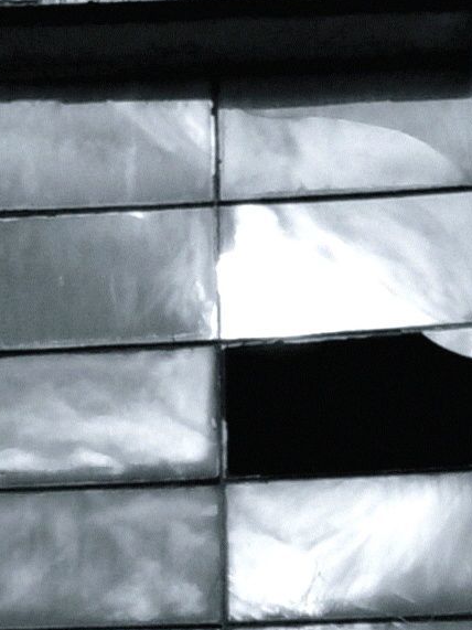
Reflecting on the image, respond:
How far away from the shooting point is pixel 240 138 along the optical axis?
23.4 ft

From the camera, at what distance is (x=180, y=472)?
21.6 ft

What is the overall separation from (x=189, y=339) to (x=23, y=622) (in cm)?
115

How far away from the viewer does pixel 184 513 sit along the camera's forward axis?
257 inches

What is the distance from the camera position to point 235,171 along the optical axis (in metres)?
7.06

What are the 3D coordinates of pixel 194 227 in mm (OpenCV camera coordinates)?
(-148, -309, 6954)

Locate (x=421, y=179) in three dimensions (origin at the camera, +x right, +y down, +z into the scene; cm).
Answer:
(66, -48, 702)

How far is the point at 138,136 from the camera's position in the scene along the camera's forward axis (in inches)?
282

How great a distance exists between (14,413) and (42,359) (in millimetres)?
218

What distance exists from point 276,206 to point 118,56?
2.71ft

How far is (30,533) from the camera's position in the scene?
650cm

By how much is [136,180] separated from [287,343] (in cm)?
85

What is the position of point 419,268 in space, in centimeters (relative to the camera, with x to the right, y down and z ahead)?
(64, -16, 688)

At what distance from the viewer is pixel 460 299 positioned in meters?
6.82

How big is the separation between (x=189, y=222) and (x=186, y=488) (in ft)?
3.28

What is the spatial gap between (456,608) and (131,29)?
2.38 metres

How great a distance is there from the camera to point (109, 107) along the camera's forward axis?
721 centimetres

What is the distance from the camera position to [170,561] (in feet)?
21.1
